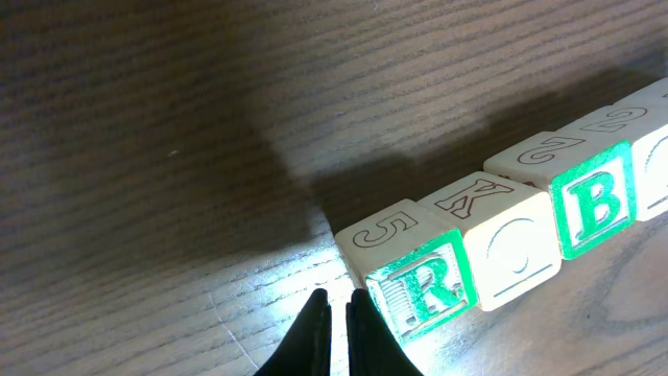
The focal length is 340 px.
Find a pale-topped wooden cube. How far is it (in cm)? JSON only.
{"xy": [499, 210], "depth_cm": 9.5}
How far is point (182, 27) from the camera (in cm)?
9.0
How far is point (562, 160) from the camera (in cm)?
10.4
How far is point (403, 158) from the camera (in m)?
0.116
